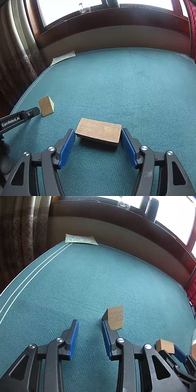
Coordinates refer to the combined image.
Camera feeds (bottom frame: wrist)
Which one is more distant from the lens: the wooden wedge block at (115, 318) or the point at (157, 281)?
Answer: Looks like the point at (157, 281).
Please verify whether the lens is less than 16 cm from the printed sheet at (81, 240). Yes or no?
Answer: No.
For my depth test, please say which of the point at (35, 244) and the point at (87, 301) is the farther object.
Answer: My answer is the point at (35, 244).
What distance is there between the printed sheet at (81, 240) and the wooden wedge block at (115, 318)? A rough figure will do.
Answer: I get 38 cm.
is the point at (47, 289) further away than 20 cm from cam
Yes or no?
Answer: No.
